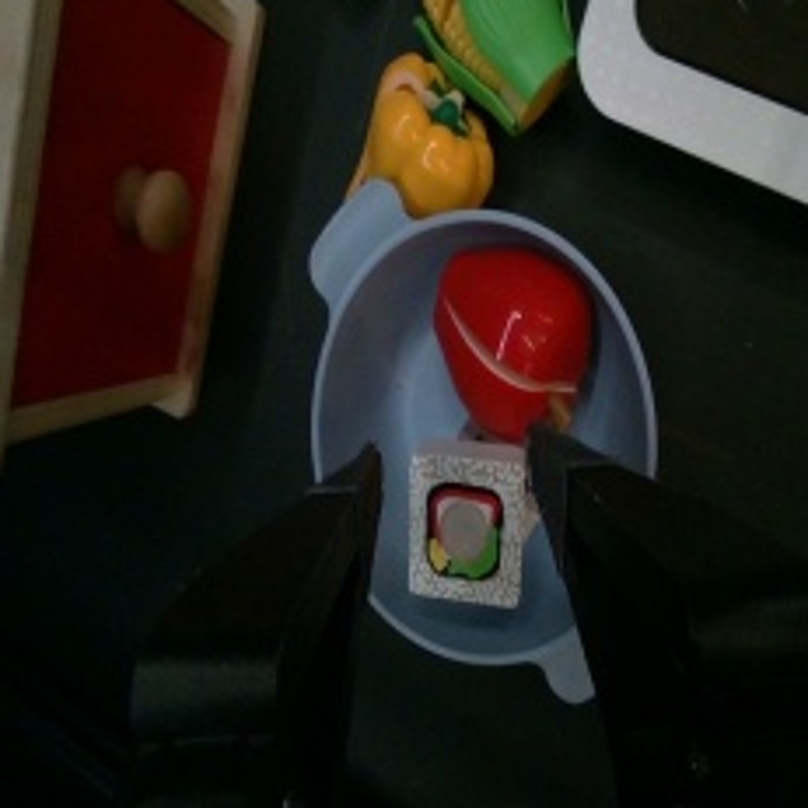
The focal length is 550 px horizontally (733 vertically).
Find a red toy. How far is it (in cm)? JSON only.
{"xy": [526, 320], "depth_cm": 19.0}
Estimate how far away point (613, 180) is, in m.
0.229
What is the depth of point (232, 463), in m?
0.286
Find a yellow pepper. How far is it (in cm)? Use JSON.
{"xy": [424, 145], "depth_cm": 20.9}
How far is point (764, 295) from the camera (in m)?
0.219
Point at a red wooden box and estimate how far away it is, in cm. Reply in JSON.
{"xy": [124, 176], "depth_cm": 21.8}
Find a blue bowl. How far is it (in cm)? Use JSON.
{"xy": [386, 393], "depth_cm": 24.0}
